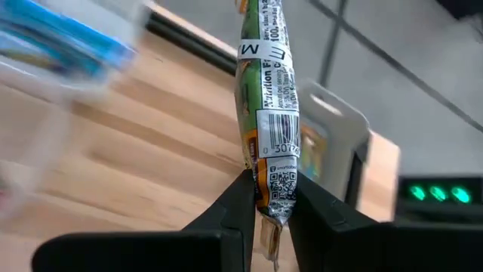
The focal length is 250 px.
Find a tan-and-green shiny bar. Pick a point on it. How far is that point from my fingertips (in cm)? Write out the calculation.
Where the fingertips would meet: at (269, 177), depth ≈ 10.9 cm
Tan-and-green shiny bar: at (269, 106), depth ≈ 9.2 cm
Ahead = object depth - fingertip depth = 9.2 - 10.9 = -1.7 cm
Right of the fingertips ≈ -0.2 cm
Down from the fingertips ≈ -3.0 cm
Straight-line distance = √(ahead² + right² + down²) = √((-1.7)² + (-0.2)² + (-3.0)²) = 3.5 cm
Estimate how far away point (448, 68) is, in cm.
222.4
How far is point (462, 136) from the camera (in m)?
2.12
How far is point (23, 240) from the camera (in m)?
0.24
